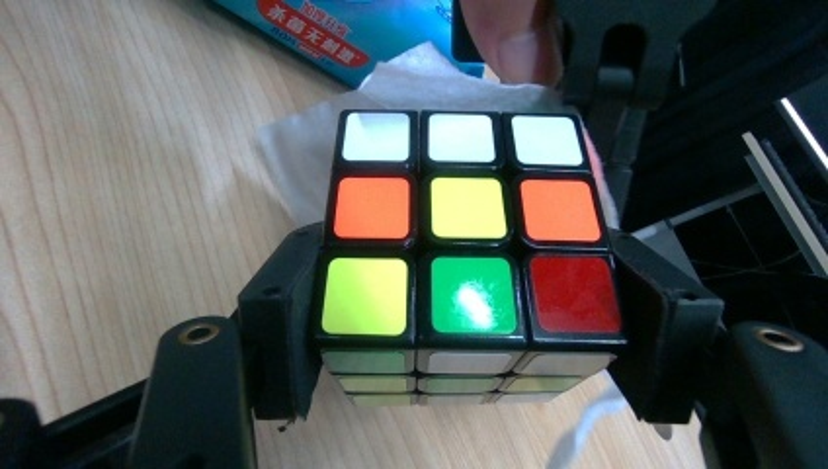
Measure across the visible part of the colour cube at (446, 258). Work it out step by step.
True size ≈ 5.5 cm
Edge pixels: (321, 258), (612, 258)
Size in the image = 612 - 321 = 291 px
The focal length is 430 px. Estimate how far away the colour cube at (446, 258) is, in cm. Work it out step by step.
Distance = focal length × true size / size in the image = 430 × 5.5 / 291 = 8.1 cm
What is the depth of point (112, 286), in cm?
13.1
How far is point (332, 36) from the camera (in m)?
0.217
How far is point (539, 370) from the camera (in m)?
0.082
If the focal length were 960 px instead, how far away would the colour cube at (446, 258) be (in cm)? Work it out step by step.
Distance = focal length × true size / size in the image = 960 × 5.5 / 291 = 18.1 cm
